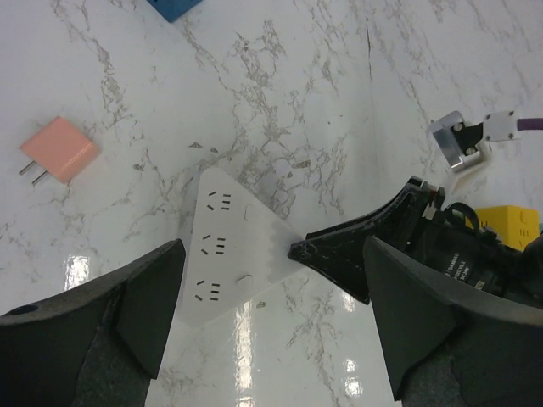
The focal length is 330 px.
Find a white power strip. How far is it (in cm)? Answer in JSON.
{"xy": [240, 243], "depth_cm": 30.3}
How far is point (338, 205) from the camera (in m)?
0.412
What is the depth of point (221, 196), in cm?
31.0
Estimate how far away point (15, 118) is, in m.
0.294
